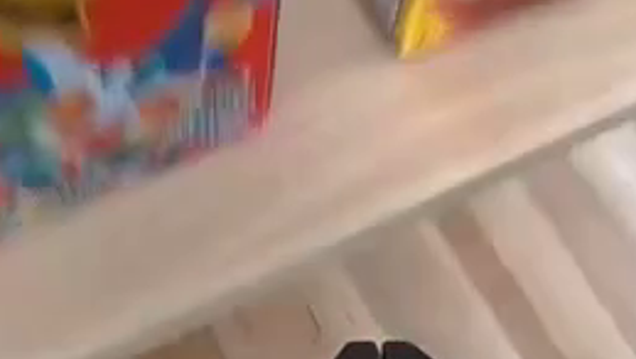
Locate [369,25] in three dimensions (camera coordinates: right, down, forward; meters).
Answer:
(0.011, -0.034, 0.179)

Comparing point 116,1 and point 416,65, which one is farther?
point 416,65

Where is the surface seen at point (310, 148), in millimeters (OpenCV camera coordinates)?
(-2, -6, 163)

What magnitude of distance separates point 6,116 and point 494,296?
23.2 cm

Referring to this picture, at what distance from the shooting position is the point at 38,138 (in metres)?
0.126

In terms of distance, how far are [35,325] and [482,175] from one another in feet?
0.305

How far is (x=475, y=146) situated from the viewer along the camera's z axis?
16.9cm

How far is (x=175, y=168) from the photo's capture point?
0.156 meters

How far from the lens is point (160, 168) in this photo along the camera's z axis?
153 millimetres

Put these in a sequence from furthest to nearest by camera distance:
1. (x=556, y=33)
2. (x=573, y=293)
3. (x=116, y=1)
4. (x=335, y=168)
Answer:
(x=573, y=293), (x=556, y=33), (x=335, y=168), (x=116, y=1)

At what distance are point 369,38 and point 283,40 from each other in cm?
1.9

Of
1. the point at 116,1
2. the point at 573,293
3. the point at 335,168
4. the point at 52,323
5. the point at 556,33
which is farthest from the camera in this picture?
the point at 573,293

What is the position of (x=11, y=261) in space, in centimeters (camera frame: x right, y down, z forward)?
(-5.6, 1.5, 14.3)

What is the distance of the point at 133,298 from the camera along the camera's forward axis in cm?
14.3

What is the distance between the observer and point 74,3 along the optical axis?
0.349 feet

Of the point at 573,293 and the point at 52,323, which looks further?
the point at 573,293

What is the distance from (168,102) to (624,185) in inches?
10.41

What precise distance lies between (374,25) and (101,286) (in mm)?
82

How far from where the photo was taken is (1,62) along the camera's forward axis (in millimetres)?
108

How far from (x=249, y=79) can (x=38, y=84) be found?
0.040 meters

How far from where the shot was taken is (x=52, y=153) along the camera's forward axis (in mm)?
130

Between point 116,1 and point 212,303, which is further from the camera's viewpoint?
point 212,303

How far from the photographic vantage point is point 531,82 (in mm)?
179
